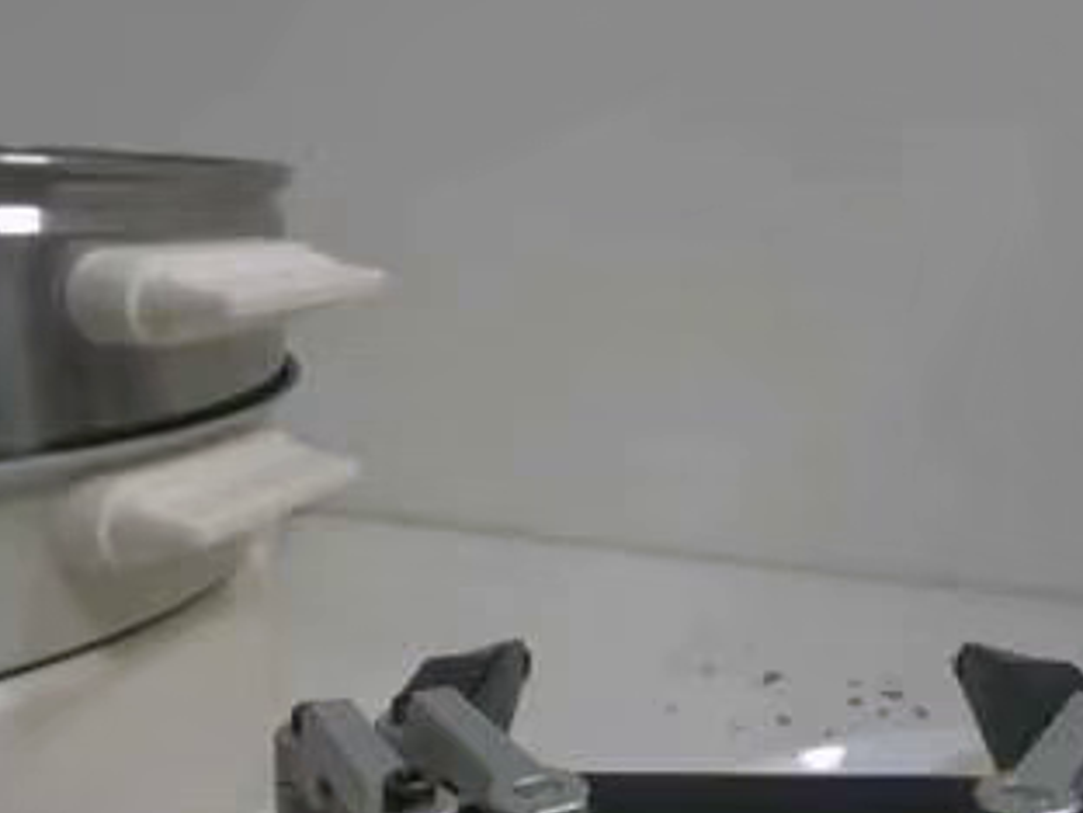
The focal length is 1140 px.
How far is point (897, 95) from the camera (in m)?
0.612
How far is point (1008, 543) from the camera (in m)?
0.654
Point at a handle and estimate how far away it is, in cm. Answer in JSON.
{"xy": [168, 293], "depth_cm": 28.1}
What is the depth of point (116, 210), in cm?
28.9
